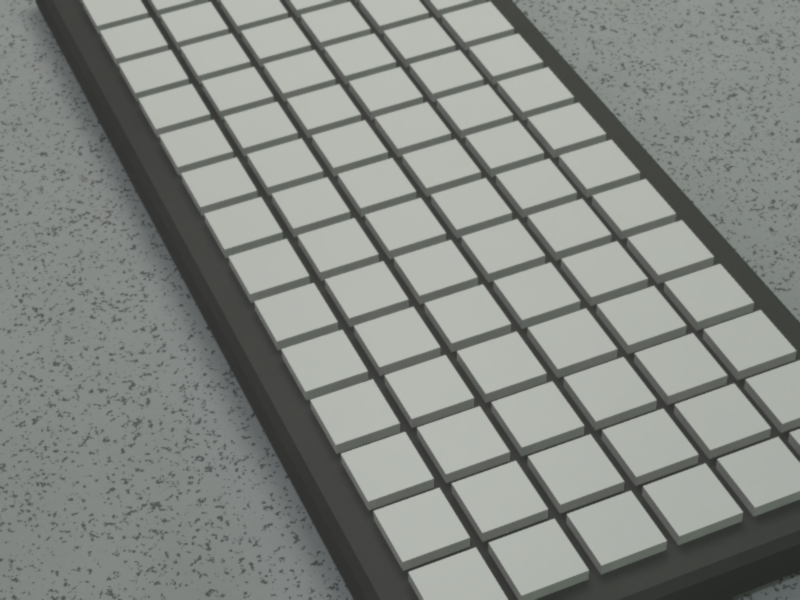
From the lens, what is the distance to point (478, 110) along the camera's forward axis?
512mm

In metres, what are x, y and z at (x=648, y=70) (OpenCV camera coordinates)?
(0.075, -0.069, 0.553)

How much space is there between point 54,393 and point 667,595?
164mm

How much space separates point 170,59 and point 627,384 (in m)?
0.183

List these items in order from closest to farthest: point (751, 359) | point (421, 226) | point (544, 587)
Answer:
point (544, 587) < point (751, 359) < point (421, 226)

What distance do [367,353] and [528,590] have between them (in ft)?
0.272

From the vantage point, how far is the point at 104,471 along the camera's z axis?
1.441 feet

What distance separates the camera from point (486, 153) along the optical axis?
0.498 m

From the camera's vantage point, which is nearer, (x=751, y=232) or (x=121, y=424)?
(x=121, y=424)

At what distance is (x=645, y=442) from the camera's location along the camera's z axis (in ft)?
1.368

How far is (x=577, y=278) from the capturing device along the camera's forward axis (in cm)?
45.9

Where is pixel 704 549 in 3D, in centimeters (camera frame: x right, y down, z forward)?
(6.6, 5.4, 39.7)

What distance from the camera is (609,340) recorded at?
1.451 feet

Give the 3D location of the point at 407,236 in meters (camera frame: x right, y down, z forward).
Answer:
(0.002, -0.016, 0.473)

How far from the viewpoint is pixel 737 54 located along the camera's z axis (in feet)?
1.828

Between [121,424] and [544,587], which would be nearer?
[544,587]

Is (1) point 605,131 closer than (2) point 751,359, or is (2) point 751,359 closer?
(2) point 751,359

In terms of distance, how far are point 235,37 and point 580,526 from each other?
0.706 ft

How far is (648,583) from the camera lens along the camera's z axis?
39.1 cm

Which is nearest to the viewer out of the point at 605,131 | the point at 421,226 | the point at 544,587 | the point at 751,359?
the point at 544,587

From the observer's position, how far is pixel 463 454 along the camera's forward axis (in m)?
0.416

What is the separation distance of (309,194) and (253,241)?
23mm
